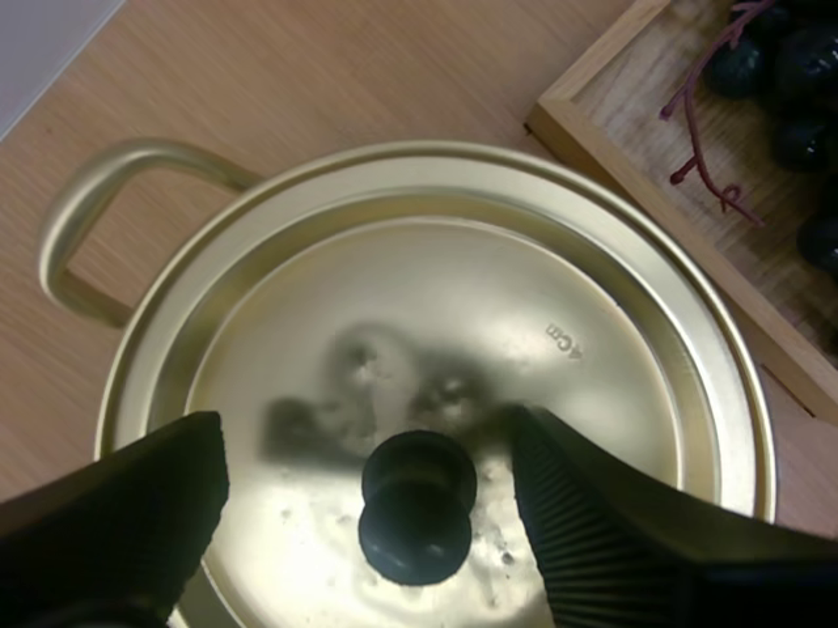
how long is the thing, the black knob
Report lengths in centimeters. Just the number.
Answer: 3.5
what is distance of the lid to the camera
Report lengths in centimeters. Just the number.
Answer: 13.1
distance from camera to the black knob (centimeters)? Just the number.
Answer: 10.8
